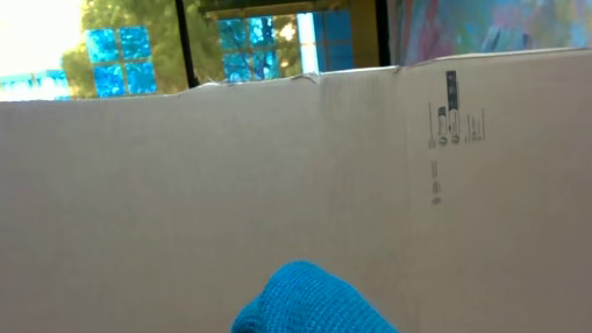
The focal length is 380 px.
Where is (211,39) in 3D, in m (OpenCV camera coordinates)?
(-0.495, -0.744, 2.237)

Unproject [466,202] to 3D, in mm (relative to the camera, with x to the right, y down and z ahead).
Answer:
(302, 63, 654)

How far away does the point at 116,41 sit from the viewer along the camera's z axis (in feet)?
7.101

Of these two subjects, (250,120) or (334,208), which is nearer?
(250,120)

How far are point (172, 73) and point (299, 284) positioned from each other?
234.4cm

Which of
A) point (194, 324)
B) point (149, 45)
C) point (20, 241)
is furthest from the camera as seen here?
point (149, 45)

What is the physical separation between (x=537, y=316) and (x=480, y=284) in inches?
5.88

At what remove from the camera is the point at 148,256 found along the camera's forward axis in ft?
1.801

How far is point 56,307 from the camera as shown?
1.756 feet

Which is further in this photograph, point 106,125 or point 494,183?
point 494,183

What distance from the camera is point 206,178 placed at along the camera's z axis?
1.807ft

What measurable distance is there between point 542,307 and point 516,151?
31.1cm

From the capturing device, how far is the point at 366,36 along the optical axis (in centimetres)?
224.6

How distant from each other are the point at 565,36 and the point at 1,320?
144.4cm

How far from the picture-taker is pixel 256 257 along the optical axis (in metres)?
0.582

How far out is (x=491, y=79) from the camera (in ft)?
2.111

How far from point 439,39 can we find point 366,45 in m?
0.655

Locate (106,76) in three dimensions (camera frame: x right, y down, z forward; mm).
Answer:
(-1077, -512, 2184)

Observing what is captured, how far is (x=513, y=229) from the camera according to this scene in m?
0.676

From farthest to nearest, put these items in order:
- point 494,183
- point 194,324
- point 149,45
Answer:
point 149,45 > point 494,183 > point 194,324

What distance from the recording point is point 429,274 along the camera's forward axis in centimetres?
65.3

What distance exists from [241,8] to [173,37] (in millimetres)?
426

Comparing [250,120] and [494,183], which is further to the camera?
[494,183]
